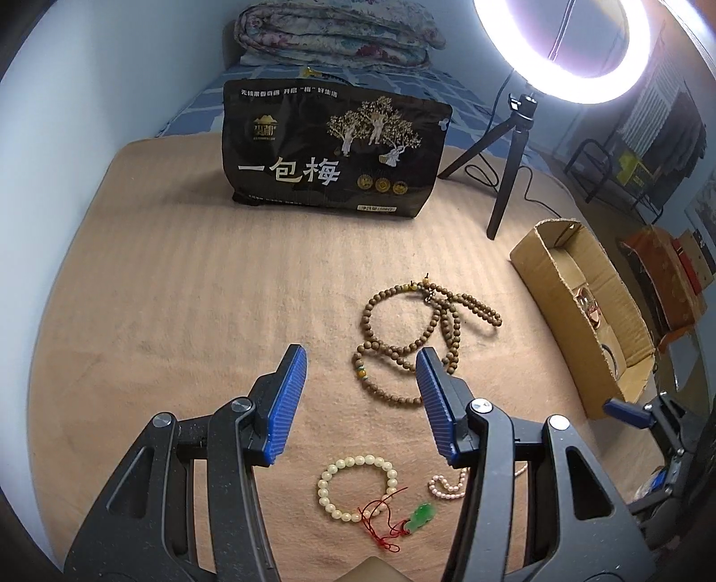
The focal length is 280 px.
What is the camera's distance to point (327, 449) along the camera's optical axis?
179 millimetres

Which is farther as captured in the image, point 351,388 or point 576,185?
point 576,185

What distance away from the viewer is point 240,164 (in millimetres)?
253

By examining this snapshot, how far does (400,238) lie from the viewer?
0.308m

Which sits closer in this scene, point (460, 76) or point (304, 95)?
point (304, 95)

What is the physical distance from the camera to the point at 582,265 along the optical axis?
339 millimetres

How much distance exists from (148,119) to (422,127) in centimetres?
53.3

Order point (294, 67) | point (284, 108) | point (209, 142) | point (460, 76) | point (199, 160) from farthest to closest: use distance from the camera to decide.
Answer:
1. point (460, 76)
2. point (294, 67)
3. point (209, 142)
4. point (199, 160)
5. point (284, 108)

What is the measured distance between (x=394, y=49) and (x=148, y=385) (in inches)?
43.27

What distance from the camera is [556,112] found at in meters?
1.274

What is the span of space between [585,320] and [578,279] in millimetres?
163

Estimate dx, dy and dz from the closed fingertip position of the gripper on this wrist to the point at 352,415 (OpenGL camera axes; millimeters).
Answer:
(-5, -68, -66)

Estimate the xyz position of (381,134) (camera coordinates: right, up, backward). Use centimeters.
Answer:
(2.2, 14.8, -24.9)

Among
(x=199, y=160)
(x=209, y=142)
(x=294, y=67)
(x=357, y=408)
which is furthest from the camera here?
(x=294, y=67)

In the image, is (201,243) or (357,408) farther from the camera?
(201,243)

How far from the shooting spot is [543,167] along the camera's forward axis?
58.7 centimetres

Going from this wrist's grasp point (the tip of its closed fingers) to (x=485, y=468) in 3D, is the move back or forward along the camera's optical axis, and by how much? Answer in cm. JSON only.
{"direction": "back", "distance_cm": 8.0}

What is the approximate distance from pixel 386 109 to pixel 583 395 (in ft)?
1.259

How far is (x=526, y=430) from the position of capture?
66 mm

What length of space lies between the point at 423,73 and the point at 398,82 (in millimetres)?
332

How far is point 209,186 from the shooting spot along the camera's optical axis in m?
0.301

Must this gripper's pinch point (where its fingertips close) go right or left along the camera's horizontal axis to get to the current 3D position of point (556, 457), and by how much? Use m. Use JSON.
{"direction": "right", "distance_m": 0.053}

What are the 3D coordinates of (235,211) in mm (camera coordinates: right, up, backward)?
(-142, 82, -287)

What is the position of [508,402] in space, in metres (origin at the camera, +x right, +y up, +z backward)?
(0.143, -0.115, -0.220)

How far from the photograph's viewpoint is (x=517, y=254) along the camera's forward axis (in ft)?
1.016

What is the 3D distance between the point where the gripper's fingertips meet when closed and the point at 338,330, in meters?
0.106

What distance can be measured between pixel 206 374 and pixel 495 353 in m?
0.266
